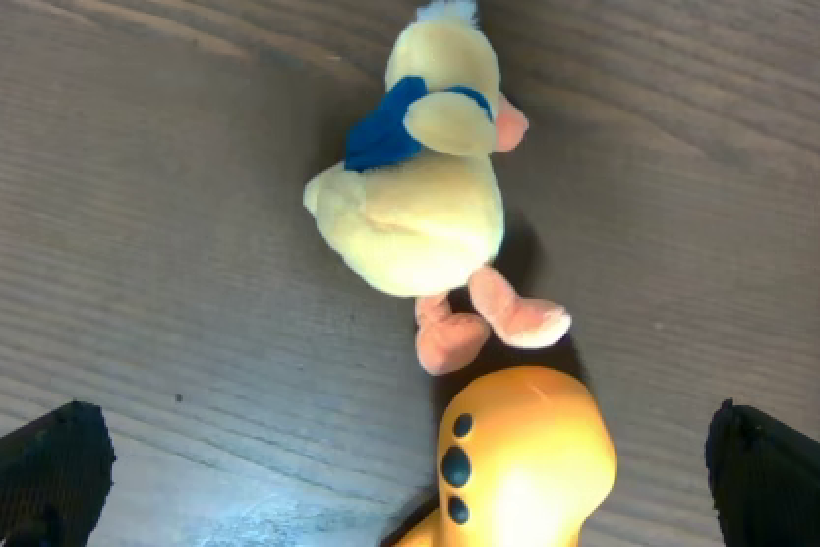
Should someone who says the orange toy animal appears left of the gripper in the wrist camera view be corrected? yes
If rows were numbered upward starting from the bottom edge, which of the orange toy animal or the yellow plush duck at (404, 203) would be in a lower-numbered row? the orange toy animal
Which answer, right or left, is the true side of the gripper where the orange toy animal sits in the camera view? right
